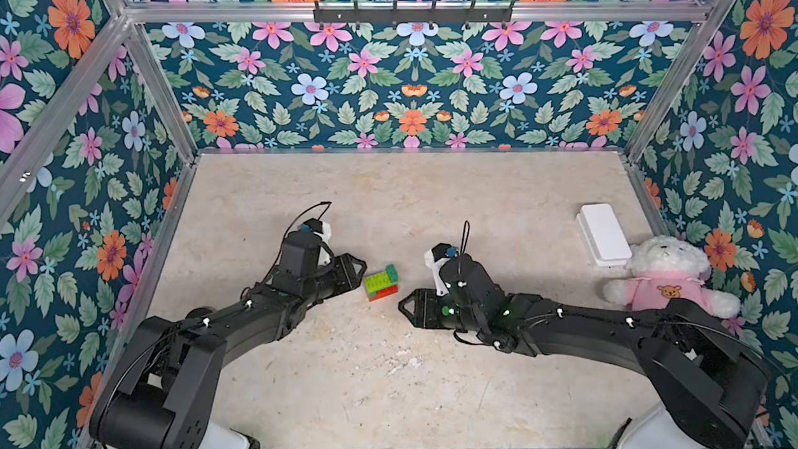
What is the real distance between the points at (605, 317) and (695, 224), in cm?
64.5
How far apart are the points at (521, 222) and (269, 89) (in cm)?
67.4
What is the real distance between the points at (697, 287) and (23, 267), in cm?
116.5
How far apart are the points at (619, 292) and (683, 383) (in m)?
0.489
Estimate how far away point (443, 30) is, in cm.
100.0
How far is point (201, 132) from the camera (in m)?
1.218
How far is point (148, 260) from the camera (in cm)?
107.6
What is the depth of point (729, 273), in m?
0.940
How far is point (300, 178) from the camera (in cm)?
116.7
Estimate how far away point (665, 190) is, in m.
1.141
